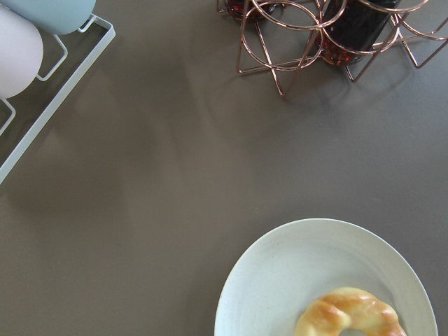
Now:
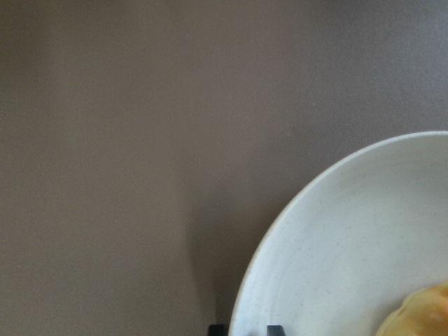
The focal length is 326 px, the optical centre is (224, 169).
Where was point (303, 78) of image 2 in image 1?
[250, 196]
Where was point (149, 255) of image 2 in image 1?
[179, 296]
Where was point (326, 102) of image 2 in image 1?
[263, 207]
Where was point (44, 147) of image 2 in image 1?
[125, 244]
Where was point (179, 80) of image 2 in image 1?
[188, 204]
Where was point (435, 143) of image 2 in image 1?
[311, 225]
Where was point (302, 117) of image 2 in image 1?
[251, 216]
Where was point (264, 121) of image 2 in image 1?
[232, 220]
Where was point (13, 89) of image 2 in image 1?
[109, 217]
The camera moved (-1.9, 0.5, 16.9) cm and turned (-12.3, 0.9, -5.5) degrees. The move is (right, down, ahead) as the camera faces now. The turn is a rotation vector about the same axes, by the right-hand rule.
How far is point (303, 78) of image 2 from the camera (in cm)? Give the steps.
Match in image 1: (250, 196)
Lens distortion: small
Corrected for the turn = (250, 196) rotated by (12.3, -0.9, 5.5) degrees = (246, 128)
Disparity in x = 246 - 303 = -57 px
Pixels from centre = 246 - 224 = 22 px
Depth = (focal length × move right - pixels from centre × move ahead) / disparity = (326 × (-1.9) - 22 × 16.9) / (-57) = (-619.4 - 371.8) / (-57) = -991.2 / (-57) = 17.4 cm
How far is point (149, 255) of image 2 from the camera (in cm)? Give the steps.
Match in image 1: (179, 296)
Lens distortion: small
Corrected for the turn = (179, 296) rotated by (12.3, -0.9, 5.5) degrees = (168, 216)
Disparity in y = 216 - 255 = -39 px
Pixels from centre = 216 - 169 = 47 px
Depth = (focal length × move down - pixels from centre × move ahead) / disparity = (326 × 0.5 - 47 × 16.9) / (-39) = (163 - 794.3) / (-39) = -631.3 / (-39) = 16.2 cm
